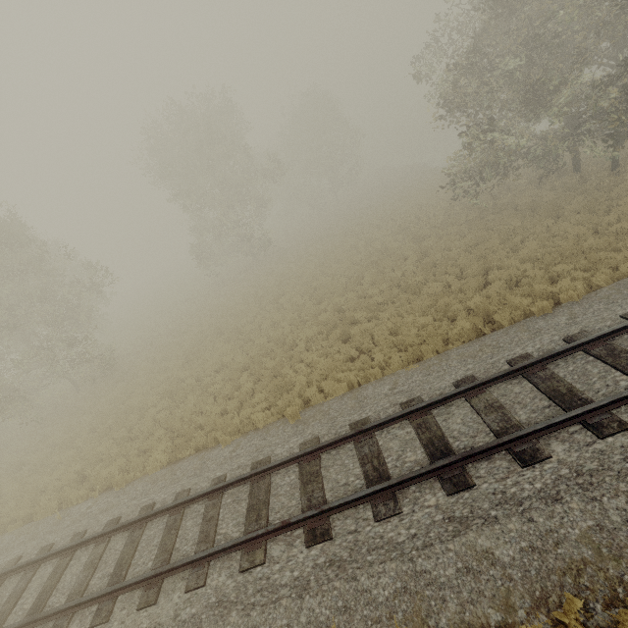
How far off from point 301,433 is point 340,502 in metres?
2.74

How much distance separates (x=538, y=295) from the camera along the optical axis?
32.5 feet

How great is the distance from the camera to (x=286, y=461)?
7.61 metres

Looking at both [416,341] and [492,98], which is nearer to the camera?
[416,341]

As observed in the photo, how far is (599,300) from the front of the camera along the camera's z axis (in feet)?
27.5

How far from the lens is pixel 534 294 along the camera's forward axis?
32.3 ft

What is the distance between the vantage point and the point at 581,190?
15258 mm

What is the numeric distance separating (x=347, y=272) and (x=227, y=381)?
373 inches

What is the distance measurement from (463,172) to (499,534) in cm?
1759

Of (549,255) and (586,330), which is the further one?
(549,255)

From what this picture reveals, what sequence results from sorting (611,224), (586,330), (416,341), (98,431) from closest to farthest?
(586,330), (416,341), (611,224), (98,431)

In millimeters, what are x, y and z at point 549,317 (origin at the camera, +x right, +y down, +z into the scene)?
(6461, 94, 8633)

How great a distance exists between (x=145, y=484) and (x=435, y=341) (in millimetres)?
9956

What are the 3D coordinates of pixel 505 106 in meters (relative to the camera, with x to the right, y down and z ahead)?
(9.23, -9.98, 15.10)

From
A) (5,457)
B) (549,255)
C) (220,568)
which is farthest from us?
(5,457)

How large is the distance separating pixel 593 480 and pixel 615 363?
273 cm

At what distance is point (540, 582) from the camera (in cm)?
436

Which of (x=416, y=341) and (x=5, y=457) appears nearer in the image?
(x=416, y=341)

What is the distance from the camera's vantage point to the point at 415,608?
15.2 ft

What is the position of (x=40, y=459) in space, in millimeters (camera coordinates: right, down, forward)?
(-12218, 6515, 14039)

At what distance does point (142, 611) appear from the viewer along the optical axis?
6.11m

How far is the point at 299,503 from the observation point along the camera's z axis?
6703 millimetres
